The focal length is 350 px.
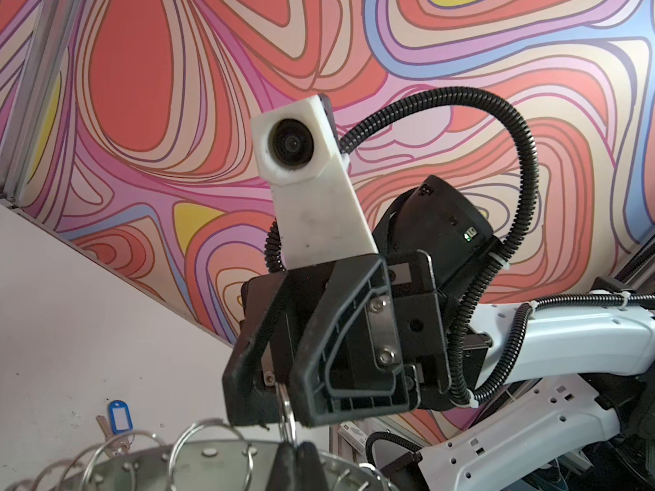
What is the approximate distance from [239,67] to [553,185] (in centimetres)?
54.7

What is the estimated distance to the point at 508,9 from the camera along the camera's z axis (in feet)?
1.848

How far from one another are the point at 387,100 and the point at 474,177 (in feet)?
0.617

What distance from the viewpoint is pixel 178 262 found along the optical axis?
67.0cm

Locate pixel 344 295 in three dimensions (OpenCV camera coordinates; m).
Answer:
(0.006, 0.018, 0.135)

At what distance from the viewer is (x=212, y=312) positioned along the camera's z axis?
2.279 feet

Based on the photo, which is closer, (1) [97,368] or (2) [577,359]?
(2) [577,359]

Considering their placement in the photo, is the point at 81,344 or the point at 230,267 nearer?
the point at 81,344

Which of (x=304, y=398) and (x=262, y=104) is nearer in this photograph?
(x=304, y=398)

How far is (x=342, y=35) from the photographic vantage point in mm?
572

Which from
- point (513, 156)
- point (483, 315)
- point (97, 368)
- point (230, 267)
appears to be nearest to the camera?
point (483, 315)

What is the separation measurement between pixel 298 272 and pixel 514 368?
0.233 m

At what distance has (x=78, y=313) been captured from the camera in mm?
481

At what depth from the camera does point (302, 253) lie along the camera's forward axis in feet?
0.629

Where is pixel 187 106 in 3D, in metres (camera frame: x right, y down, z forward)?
(-0.244, -0.222, 0.601)

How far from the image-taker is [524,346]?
0.304m

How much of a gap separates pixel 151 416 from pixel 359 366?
39.2 cm

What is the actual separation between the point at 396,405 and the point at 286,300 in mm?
64

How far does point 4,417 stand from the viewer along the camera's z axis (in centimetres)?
32.1

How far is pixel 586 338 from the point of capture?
0.324 meters

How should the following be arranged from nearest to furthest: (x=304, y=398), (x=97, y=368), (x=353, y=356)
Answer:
(x=304, y=398) → (x=353, y=356) → (x=97, y=368)

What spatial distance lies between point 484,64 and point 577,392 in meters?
0.446

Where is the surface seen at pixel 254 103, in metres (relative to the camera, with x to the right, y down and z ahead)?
(-0.125, -0.222, 0.597)
